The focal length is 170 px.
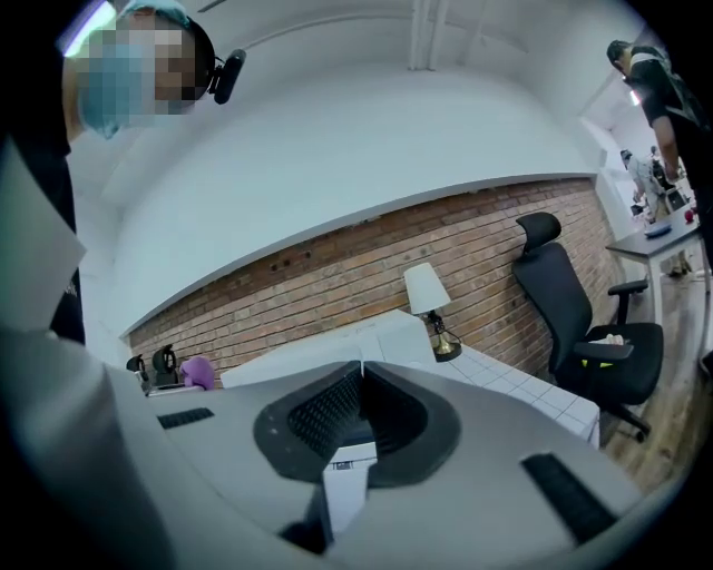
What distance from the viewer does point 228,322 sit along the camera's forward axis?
80.4 cm

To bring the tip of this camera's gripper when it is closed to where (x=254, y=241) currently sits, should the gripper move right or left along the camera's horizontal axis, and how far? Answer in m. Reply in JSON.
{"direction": "left", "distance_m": 0.484}

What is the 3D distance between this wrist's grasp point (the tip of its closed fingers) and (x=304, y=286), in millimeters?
737

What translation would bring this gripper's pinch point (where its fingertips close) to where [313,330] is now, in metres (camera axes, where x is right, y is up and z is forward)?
(-0.213, -0.187, 0.656)

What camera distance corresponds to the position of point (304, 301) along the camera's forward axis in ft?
2.576

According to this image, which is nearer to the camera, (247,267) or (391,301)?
(391,301)

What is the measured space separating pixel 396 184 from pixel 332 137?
1.555ft

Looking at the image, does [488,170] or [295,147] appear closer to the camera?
[488,170]

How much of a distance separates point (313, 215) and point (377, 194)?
28.9cm

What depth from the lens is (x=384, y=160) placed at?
27.70 inches

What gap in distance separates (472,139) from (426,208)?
559 mm

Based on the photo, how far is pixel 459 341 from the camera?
2.307 ft

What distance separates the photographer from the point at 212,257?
0.714 meters

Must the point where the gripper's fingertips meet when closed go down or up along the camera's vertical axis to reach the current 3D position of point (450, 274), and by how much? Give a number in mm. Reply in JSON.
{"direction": "up", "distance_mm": 77}

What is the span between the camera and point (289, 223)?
69.4 cm

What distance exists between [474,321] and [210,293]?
148.4 cm

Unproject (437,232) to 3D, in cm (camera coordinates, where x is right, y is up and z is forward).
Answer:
(38.5, 23.7, 78.2)

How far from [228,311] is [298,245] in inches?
22.00

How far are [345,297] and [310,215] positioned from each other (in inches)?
15.84

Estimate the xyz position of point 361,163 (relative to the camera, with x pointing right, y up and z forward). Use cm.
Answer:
(0.7, 55.6, 71.0)

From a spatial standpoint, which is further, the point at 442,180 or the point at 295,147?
the point at 295,147

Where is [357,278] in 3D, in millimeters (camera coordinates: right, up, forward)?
(-14, 3, 781)

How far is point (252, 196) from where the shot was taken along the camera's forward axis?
737 mm

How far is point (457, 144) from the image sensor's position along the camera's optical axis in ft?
2.290

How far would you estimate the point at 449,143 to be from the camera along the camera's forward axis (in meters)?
0.701
